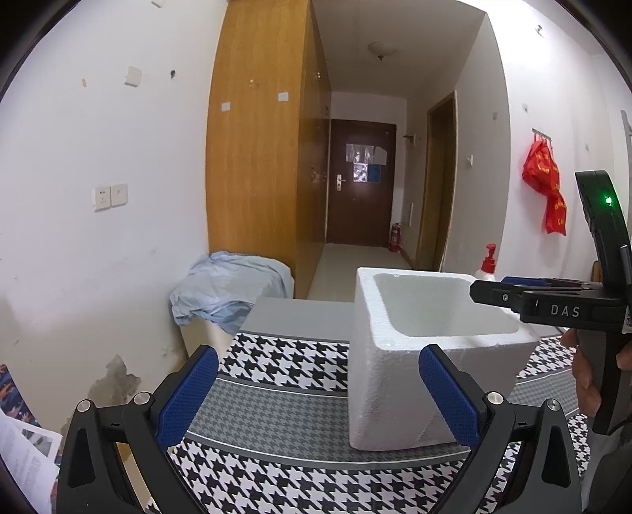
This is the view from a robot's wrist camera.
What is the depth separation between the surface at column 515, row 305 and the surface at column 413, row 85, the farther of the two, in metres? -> 2.25
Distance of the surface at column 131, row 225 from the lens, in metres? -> 0.78
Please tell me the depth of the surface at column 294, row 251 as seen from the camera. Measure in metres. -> 1.45
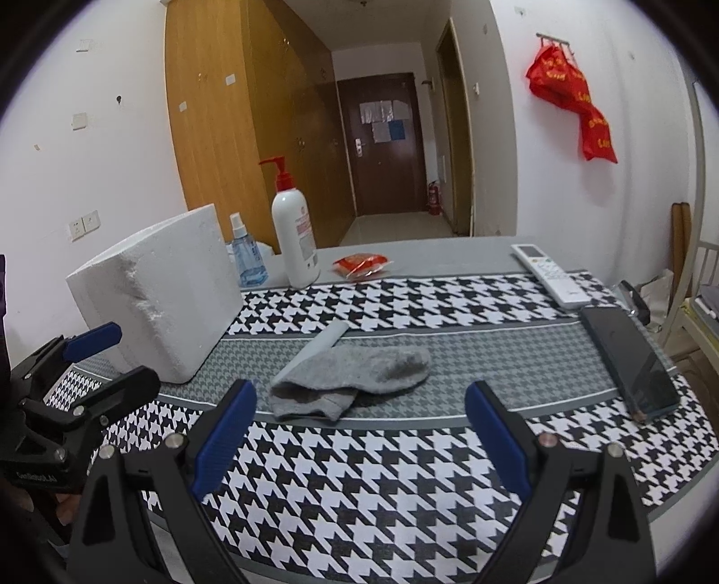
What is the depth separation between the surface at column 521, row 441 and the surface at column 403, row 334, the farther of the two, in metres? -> 0.22
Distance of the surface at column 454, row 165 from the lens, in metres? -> 2.32
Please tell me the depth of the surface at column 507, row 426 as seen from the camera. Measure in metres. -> 0.07
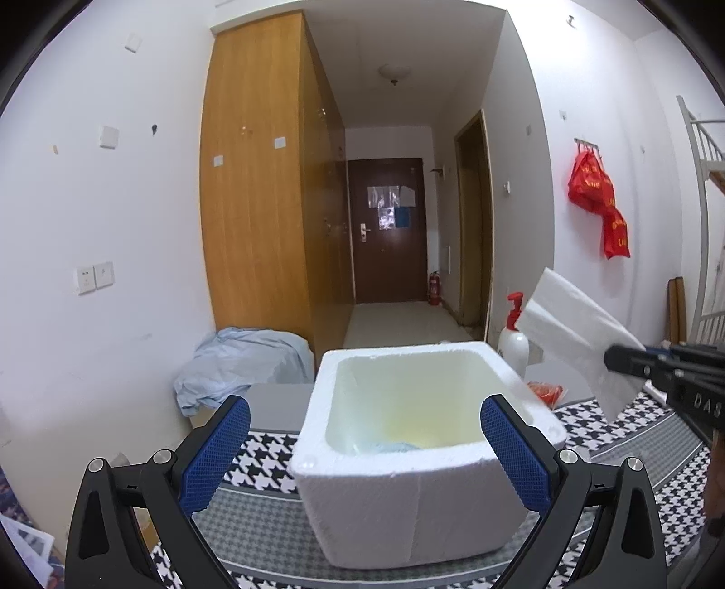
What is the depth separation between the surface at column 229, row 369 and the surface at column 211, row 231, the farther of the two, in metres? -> 0.19
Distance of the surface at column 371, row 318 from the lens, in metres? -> 3.36
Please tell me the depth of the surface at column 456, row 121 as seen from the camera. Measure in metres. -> 2.23
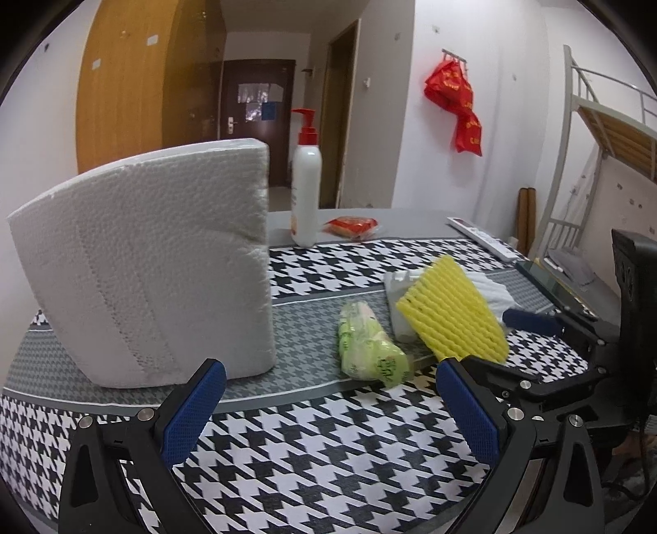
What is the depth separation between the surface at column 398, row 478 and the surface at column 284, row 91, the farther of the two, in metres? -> 2.65
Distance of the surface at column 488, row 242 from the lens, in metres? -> 0.43
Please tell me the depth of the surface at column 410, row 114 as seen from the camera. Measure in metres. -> 1.09
